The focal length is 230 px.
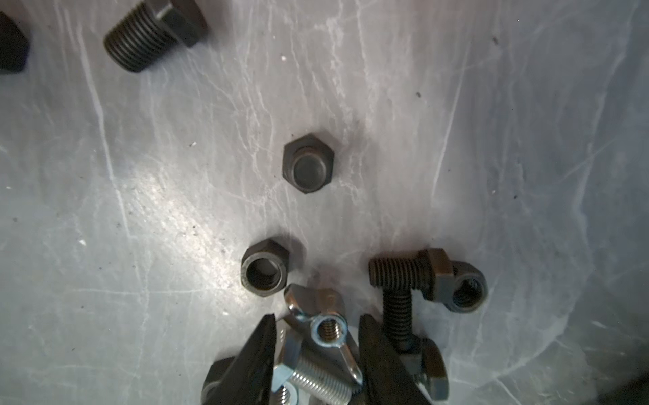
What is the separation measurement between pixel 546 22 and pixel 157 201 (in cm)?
18.8

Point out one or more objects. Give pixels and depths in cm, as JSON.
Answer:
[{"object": "black nut", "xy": [264, 270], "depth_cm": 10.6}, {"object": "silver wing nut", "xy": [324, 326], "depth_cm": 10.6}, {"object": "silver screw", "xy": [319, 382], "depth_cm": 10.9}, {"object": "upright black screw", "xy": [307, 163], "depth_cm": 7.1}]

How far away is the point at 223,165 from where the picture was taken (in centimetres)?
10.3

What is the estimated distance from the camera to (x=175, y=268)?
112mm

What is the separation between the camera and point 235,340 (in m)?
0.121

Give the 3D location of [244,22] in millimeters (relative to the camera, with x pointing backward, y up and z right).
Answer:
(-93, 67, -30)

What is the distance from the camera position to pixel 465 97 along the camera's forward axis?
10.3cm

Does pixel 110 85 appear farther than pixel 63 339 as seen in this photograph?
No

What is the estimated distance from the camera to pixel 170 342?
0.119 m

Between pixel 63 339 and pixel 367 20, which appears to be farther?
pixel 63 339

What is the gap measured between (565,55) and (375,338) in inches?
5.54

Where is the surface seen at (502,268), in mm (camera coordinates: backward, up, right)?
(-120, -36, 98)

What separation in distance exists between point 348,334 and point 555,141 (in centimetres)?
13.3

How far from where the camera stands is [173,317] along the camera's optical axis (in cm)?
11.7

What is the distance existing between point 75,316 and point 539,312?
0.246m

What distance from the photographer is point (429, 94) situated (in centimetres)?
10.2

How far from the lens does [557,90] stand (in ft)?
0.342
